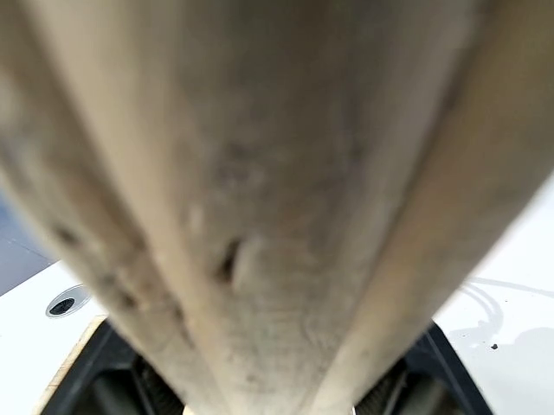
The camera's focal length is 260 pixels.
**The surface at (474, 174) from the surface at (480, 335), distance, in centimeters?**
24.2cm.

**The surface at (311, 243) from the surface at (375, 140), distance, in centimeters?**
1.5cm.

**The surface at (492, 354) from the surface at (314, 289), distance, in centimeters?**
23.3cm.

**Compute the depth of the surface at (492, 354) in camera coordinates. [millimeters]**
196mm.

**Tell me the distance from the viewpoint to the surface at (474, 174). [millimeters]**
32mm.

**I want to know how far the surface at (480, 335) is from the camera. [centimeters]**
20.8cm.

